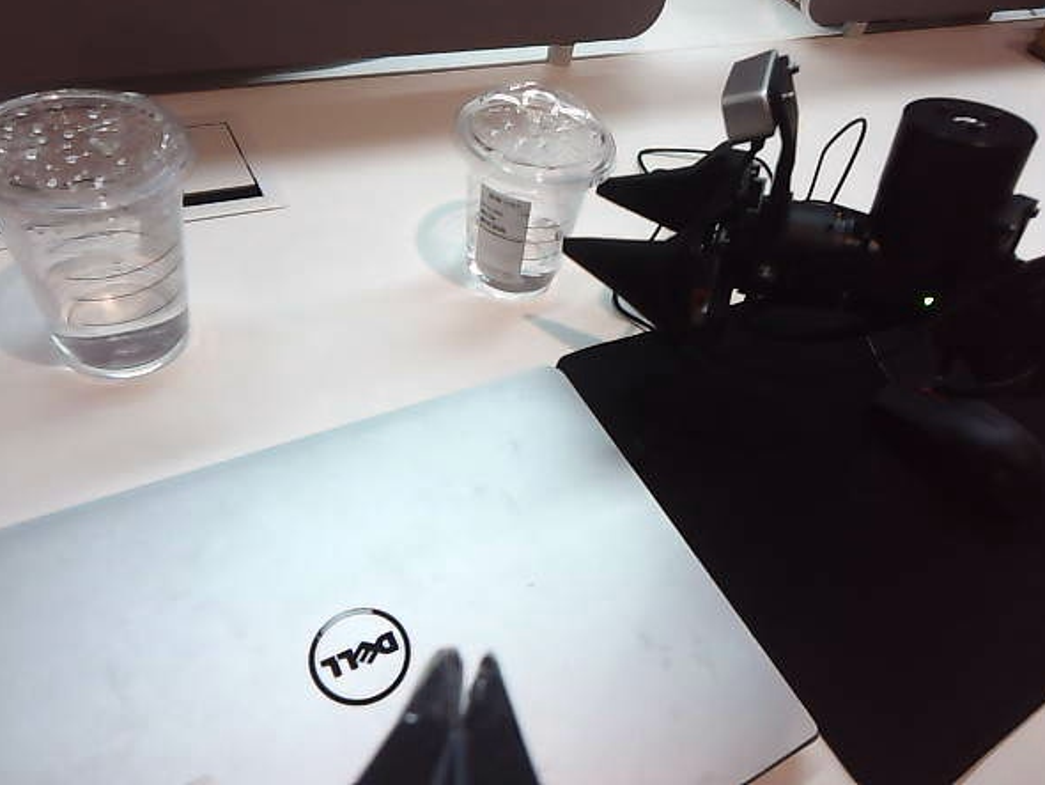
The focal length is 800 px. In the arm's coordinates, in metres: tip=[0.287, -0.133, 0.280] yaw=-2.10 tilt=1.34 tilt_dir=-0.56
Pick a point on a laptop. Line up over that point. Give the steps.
Laptop: at (234, 621)
Spot straight below the gripper: below the picture
Offset right in the picture ≈ -0.089 m
Offset up in the picture ≈ 0.129 m
Picture right, in the arm's axes = (cos(yaw), sin(yaw)) = (cos(-2.10), sin(-2.10)) = (-0.505, -0.863)
Picture up, in the arm's axes = (-sin(yaw), cos(yaw)) = (0.863, -0.505)
Move = offset right × picture right + offset up × picture up = -0.089 × (-0.505, -0.863) + 0.129 × (0.863, -0.505) = (0.156, 0.012) m
Target = tip + move = (0.287, -0.133) + (0.156, 0.012) = (0.443, -0.121) m
Length of the move = √(0.156² + 0.012²) = 0.156 m
Already lined up (within 0.02 m)? 0.156 ≥ 0.02, so no
